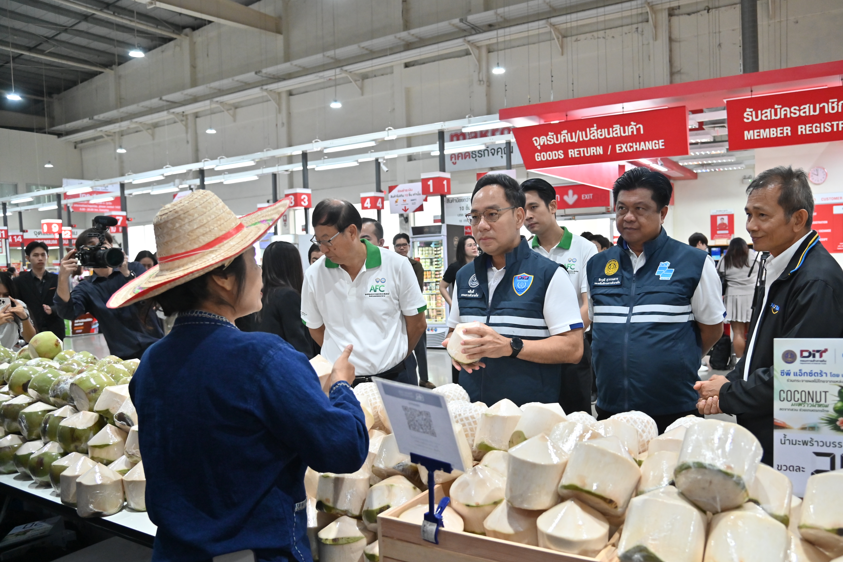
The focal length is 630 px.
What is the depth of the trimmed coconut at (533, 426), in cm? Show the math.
Edges: (509, 439), (566, 418)
Physical span ≈ 14.0 cm
Apparent span = √((566 − 509)² + (439 − 418)²) = 61 px
Distance from the camera = focal length × physical span / apparent span = 630 × 14.0 / 61 = 144.6 cm
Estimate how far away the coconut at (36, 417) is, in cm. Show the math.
Edges: (47, 403), (27, 440)
Physical span ≈ 13.8 cm
Apparent span = √((47 − 27)² + (440 − 403)²) = 42 px
Distance from the camera = focal length × physical span / apparent span = 630 × 13.8 / 42 = 207.0 cm
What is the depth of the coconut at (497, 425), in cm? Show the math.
Edges: (507, 398), (486, 452)
Physical span ≈ 14.4 cm
Apparent span = √((507 − 486)² + (452 − 398)²) = 58 px
Distance from the camera = focal length × physical span / apparent span = 630 × 14.4 / 58 = 156.4 cm
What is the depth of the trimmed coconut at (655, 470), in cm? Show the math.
Edges: (677, 453), (638, 494)
Physical span ≈ 10.9 cm
Apparent span = √((677 − 638)² + (494 − 453)²) = 57 px
Distance from the camera = focal length × physical span / apparent span = 630 × 10.9 / 57 = 120.5 cm
